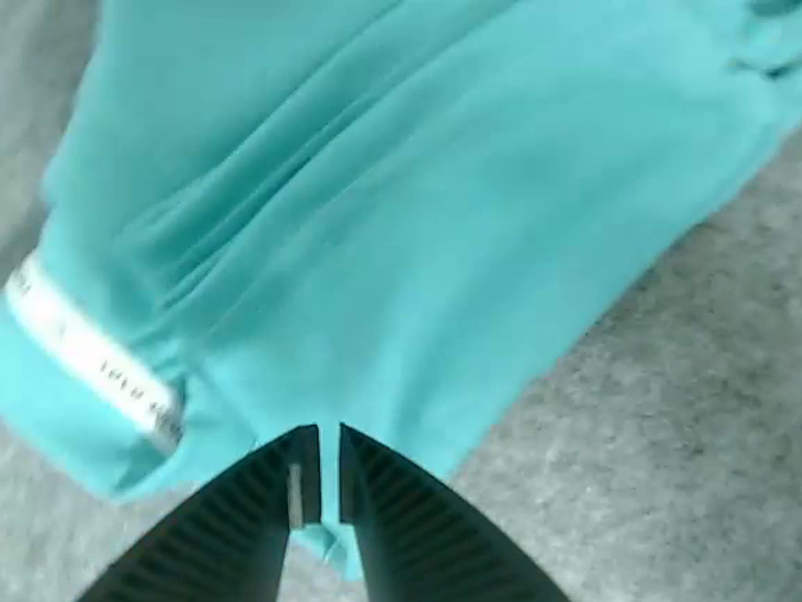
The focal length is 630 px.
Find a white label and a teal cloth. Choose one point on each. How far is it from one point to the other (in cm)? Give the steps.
White label: at (92, 356), depth: about 13.3 cm
Teal cloth: at (440, 210), depth: about 13.7 cm
Difference across the image: about 8.0 cm
Depth difference = 13.7 - 13.3 = 0.4 cm
Straight-line distance = sqrt(difference across the image^2 + depth difference^2) = sqrt(8.0^2 + 0.4^2) = 8.0 cm
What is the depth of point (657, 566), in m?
0.186
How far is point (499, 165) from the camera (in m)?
0.142
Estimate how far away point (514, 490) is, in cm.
17.9
